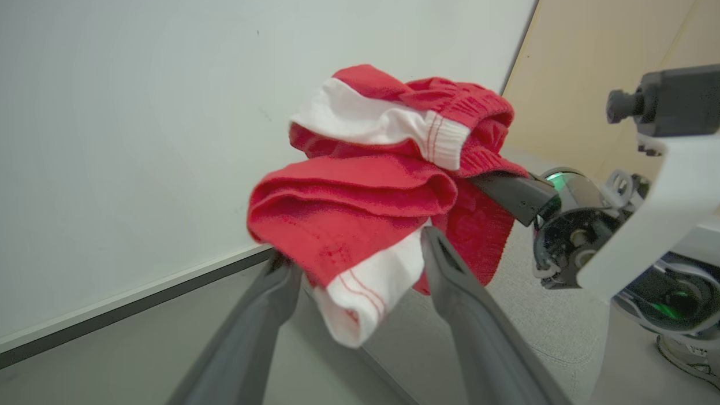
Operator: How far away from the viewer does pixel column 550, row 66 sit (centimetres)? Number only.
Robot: 117.2
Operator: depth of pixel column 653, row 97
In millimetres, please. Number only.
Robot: 133
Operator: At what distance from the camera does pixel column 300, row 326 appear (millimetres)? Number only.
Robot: 706
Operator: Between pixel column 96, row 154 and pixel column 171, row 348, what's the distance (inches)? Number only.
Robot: 16.7
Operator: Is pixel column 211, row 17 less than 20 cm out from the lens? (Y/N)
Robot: N
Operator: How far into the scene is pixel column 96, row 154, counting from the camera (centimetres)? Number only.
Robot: 45.3
